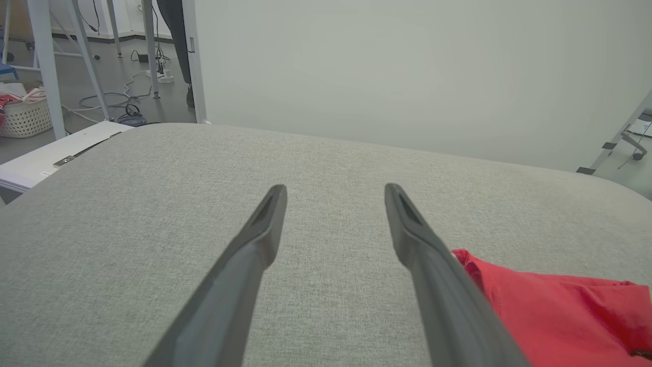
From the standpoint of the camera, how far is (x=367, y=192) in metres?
0.318

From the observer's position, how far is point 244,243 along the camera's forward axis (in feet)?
0.242

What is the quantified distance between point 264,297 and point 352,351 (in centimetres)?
7.7

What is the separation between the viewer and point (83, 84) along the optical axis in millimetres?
1465

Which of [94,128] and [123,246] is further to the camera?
[94,128]

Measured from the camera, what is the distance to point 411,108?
65.9 cm

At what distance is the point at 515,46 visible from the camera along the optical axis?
1.835 feet

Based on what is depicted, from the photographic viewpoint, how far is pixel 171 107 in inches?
53.59

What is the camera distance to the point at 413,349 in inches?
7.13

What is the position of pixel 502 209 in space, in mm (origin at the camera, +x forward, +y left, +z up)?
(331, -241, -47)

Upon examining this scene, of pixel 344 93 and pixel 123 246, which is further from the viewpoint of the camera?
pixel 344 93

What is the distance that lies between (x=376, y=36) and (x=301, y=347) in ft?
1.985

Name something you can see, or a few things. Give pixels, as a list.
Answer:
- garment (555, 310)
- pale woven basket (25, 117)

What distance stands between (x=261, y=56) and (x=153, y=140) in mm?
346

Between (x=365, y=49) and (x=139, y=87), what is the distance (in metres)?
1.629

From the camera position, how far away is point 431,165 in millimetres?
418

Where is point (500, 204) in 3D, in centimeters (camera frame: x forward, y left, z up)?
(34.1, -24.5, -4.1)

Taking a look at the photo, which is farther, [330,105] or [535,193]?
[330,105]
